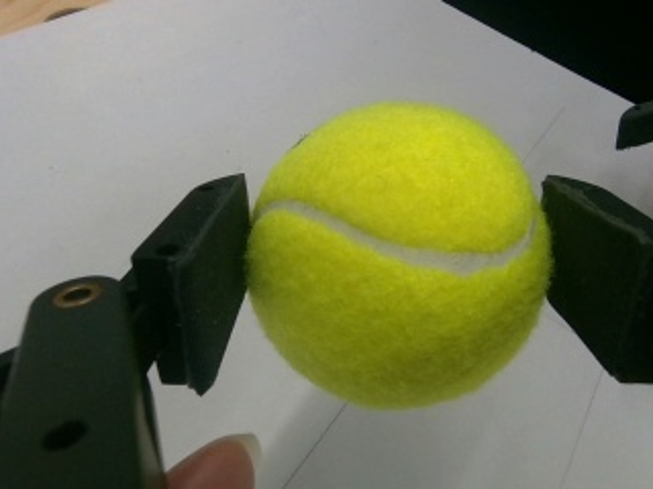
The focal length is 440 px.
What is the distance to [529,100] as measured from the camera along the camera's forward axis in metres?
0.337

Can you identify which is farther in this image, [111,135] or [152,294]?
[111,135]

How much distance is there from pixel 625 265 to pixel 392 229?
0.041 metres

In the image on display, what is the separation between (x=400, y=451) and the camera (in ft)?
0.583

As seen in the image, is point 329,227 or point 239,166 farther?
point 239,166

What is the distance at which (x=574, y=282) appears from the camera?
0.271 feet

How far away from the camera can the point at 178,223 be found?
0.269ft

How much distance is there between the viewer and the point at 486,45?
1.237ft

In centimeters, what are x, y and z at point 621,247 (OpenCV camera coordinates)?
(5.0, 0.1, 7.1)

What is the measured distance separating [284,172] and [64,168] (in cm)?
20.6

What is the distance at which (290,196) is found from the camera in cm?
7.3

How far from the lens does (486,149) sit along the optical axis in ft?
0.241

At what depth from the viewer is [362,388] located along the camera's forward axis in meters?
0.075

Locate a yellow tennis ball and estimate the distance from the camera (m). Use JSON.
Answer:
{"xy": [400, 253], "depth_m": 0.064}

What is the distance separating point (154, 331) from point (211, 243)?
0.68 inches

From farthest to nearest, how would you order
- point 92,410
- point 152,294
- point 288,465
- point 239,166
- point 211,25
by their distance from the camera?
1. point 211,25
2. point 239,166
3. point 288,465
4. point 152,294
5. point 92,410

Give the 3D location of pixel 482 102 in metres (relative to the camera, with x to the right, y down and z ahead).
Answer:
(0.118, -0.107, 0.325)

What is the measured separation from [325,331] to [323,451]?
0.124 meters
